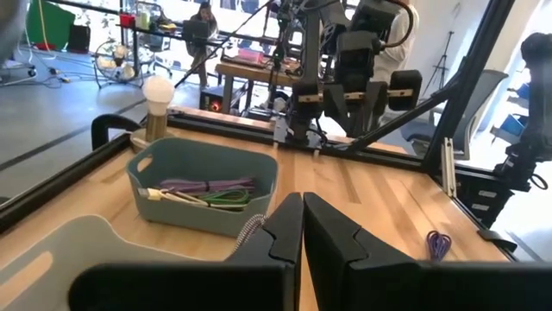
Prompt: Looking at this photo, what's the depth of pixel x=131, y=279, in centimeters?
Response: Approximately 3.5 centimeters.

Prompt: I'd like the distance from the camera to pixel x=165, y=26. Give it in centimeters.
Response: Approximately 361.8 centimeters.

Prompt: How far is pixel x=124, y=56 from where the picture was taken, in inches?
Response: Approximately 151.4 inches.

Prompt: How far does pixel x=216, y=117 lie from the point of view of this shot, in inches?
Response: Approximately 32.8 inches.

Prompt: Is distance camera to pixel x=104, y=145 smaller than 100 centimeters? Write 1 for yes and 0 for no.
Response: 1

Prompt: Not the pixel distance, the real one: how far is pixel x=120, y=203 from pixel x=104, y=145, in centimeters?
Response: Approximately 18.2 centimeters.

